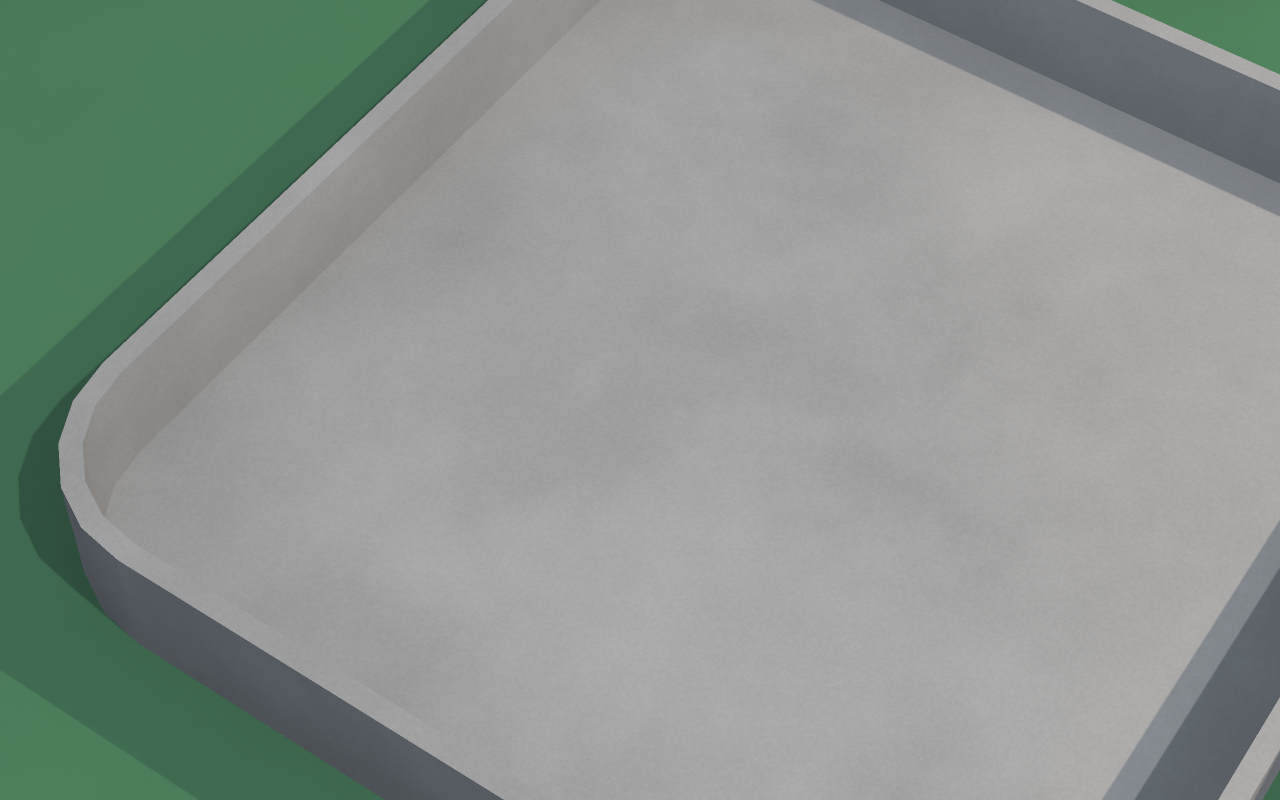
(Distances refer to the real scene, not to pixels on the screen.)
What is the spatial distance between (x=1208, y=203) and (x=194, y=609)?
0.256 metres

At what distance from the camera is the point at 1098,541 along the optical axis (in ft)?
1.681

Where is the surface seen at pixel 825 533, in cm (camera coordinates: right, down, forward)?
(3.9, 2.8, 51.2)

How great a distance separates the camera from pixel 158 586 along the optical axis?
0.470 metres

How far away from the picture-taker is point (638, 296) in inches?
21.73

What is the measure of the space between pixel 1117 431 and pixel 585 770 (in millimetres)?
141

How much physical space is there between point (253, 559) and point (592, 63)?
0.162 m

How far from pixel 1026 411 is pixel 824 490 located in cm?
5.0

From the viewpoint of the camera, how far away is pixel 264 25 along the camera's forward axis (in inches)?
23.96

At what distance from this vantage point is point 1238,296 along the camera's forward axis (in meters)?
0.555

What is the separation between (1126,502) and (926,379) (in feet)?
0.169

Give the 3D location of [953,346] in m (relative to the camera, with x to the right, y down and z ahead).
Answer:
(0.069, -0.012, 0.544)

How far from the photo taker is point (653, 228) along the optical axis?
56.5 centimetres

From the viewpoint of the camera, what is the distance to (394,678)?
48.8cm

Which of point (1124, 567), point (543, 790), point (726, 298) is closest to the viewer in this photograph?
point (543, 790)

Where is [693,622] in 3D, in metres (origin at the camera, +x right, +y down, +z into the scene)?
(0.011, 0.045, 0.498)

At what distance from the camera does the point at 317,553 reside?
0.507 metres

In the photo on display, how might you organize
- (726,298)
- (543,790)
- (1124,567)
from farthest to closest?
(726,298) > (1124,567) > (543,790)

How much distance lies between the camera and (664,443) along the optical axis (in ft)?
1.726

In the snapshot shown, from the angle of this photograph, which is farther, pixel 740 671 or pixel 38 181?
pixel 38 181

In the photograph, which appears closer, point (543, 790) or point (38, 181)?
point (543, 790)

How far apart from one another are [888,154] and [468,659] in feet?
0.554
